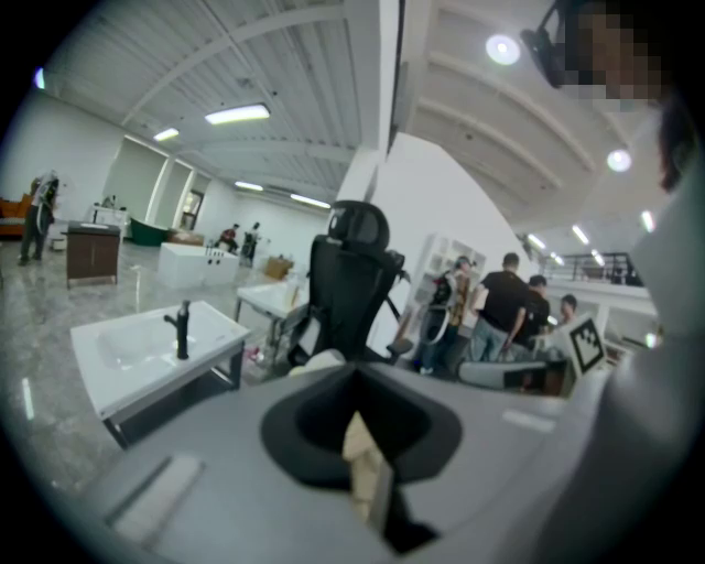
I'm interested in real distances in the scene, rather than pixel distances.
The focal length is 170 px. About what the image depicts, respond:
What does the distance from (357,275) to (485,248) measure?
3030mm

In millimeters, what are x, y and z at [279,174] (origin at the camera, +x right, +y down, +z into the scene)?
(-1961, -2828, 3708)

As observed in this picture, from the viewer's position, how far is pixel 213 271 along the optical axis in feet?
8.133

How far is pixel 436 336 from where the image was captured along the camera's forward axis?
1.777 metres

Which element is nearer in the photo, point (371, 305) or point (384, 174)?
point (371, 305)

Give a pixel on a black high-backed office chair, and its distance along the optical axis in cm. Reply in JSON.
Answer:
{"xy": [348, 282], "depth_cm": 66.1}

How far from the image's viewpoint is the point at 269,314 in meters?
1.162

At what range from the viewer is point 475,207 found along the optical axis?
2464 mm

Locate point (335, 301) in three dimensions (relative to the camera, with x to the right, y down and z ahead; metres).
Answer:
(-0.084, 0.088, 0.745)

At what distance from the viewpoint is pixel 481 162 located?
4109mm

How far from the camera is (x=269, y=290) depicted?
140.1cm

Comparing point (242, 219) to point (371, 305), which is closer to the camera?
point (371, 305)

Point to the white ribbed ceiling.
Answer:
(286, 65)

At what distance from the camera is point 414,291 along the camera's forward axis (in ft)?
7.921

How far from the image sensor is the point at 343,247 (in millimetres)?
610

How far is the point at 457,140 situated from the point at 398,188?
13.161 ft

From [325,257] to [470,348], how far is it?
64.20 inches

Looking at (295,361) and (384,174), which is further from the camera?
(384,174)

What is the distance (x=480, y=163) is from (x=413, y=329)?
20.675 ft
